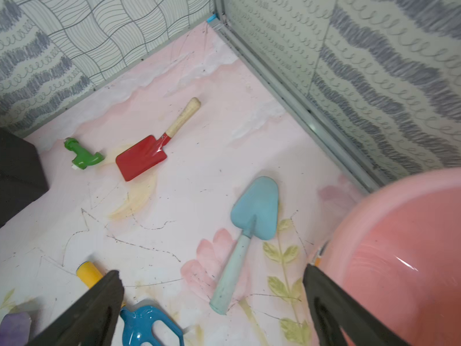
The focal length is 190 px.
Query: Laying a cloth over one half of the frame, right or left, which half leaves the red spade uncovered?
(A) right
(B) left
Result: A
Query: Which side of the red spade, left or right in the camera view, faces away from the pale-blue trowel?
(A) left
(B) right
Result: A
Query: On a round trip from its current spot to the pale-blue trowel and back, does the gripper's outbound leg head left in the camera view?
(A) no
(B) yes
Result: A
